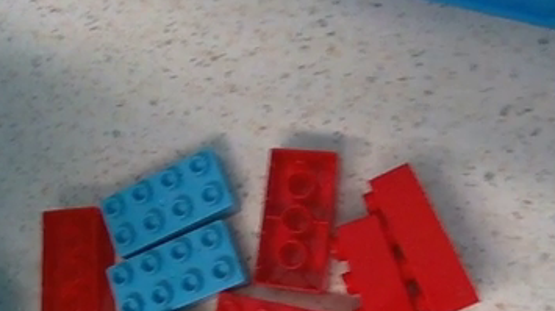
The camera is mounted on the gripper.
Sweeping the light blue brick at pixel column 183, row 196 closer to the small red rectangular plastic brick at pixel column 75, row 297: fingers go on which side of the light blue brick at pixel column 183, row 196, left or right, in the camera view?

Right.

If the small red rectangular plastic brick at pixel column 75, row 297 stays put and the red lego at pixel column 299, row 214 is nudged so they separate, which way is the red lego at pixel column 299, row 214 nudged, left or right, as the camera sees it?

Right.

Someone faces the lens and wants the light blue brick at pixel column 183, row 196. Starting from the red lego at pixel column 299, row 214, which way should they reach, their left or right?

Right.

Suppose the image is mirrored top-to-bottom; is the red lego at pixel column 299, row 214 then positioned higher in it than the small red rectangular plastic brick at pixel column 75, row 297?

No.

